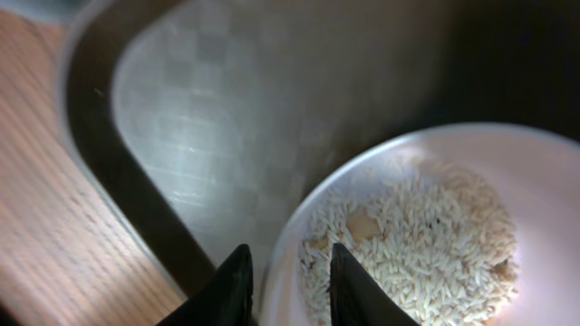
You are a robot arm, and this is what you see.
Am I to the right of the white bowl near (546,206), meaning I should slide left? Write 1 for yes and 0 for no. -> 0
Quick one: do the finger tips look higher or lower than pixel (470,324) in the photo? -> Higher.
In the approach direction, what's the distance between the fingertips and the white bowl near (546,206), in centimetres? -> 2.4 centimetres.
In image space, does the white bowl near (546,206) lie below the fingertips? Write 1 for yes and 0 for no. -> 0.
